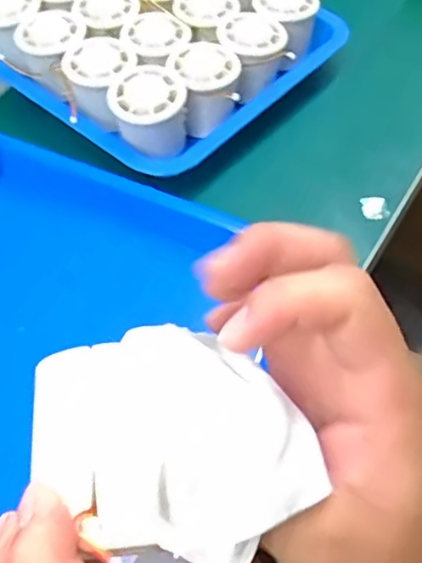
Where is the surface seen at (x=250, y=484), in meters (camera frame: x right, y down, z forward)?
(0.010, 0.053, 0.161)

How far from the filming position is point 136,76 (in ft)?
1.444

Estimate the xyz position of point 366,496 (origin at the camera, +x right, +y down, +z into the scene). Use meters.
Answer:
(0.045, 0.062, 0.180)

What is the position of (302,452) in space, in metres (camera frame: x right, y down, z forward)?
(0.026, 0.048, 0.173)

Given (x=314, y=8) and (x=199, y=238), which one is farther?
(x=314, y=8)

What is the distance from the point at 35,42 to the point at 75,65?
1.77 inches

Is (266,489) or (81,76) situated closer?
(266,489)

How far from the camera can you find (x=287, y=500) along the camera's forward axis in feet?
0.525

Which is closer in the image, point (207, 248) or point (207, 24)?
point (207, 248)

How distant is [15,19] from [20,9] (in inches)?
0.52

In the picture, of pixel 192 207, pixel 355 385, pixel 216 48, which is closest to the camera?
pixel 355 385

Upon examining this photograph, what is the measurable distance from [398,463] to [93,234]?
0.295 metres

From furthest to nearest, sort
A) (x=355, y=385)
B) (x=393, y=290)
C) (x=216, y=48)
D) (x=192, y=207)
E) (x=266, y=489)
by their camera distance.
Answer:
(x=393, y=290) > (x=216, y=48) > (x=192, y=207) > (x=355, y=385) > (x=266, y=489)

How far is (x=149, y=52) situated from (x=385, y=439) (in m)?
0.377

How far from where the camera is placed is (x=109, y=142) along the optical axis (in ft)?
1.451

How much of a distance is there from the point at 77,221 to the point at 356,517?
0.310m

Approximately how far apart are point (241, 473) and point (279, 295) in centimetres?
5.0

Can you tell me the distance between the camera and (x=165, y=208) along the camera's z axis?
42.0 cm

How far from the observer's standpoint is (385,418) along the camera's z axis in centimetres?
18.4

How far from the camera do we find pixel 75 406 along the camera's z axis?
0.590ft

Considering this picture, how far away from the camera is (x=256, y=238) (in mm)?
205

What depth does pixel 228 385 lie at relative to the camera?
17.9 centimetres

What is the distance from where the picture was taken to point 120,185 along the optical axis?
42.7 centimetres
